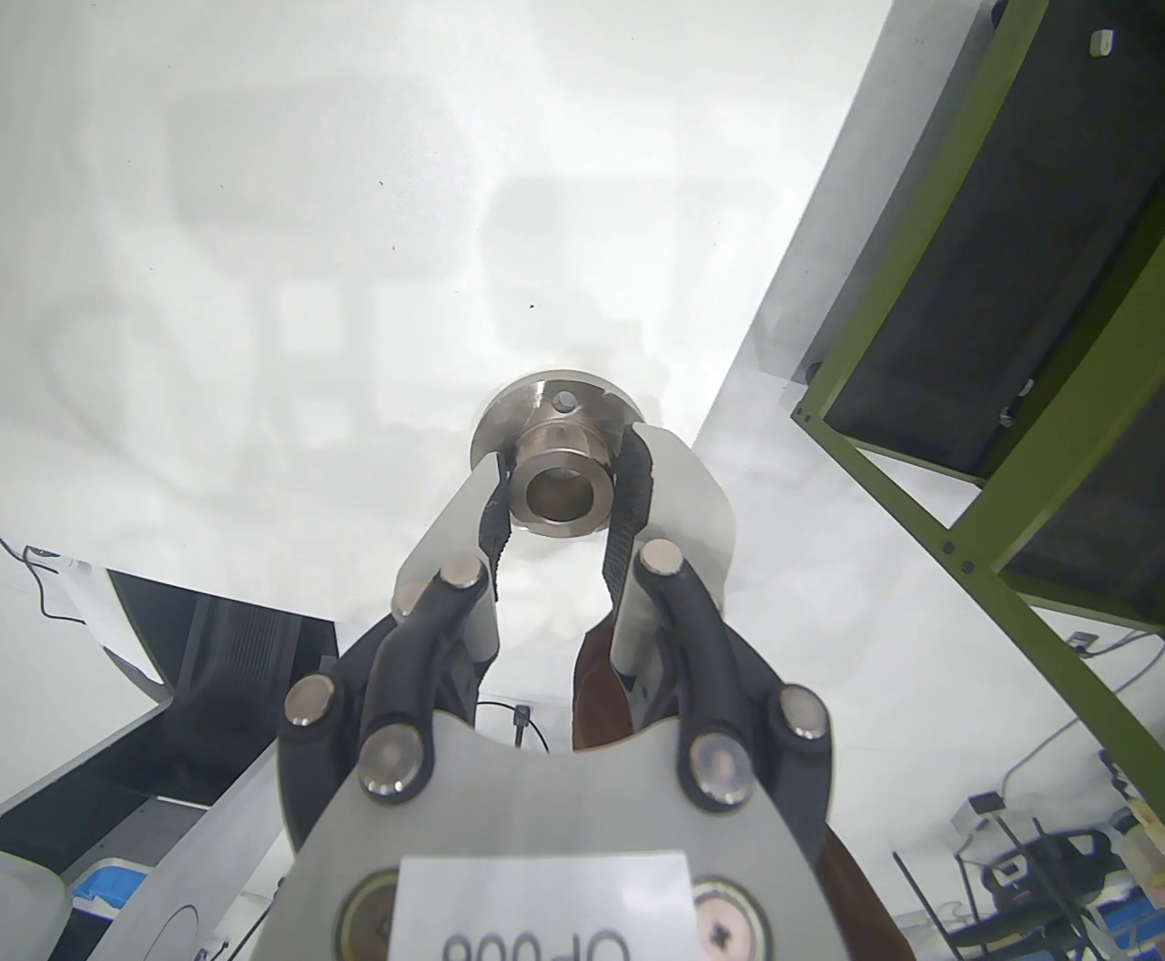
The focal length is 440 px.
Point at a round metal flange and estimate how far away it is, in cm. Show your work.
Location: (556, 425)
Endpoints: (524, 528), (577, 371)
Size in the image = sqrt((577 - 524)**2 + (528 - 371)**2) = 166 px
Real size ~ 4.7 cm
Depth = focal length * real size / size in the image = 440 * 4.7 / 166 = 12.5 cm
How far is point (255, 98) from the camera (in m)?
0.094
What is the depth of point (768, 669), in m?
0.074
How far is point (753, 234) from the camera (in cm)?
10.5
